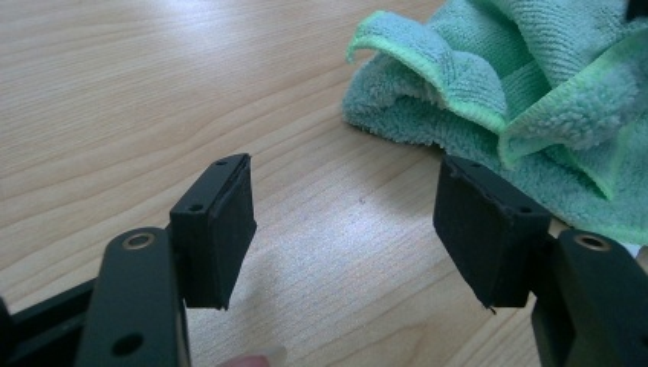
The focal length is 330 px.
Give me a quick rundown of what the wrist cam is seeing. The view shows a light wood-grain surface with a crumpled teal-green cloth towards the upper right. Two black gripper fingers reach in from the left and right with an open gap between them. A small pinkish thing just pokes in at the bottom edge.
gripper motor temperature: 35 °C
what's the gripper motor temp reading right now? The gripper motor temperature reads 35 °C.
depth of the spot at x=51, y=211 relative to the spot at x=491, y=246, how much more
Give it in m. 0.063 m.
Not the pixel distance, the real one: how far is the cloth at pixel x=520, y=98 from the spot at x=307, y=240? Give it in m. 0.110 m.
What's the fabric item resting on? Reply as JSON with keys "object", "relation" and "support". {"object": "green cloth", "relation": "on", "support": "wooden surface"}
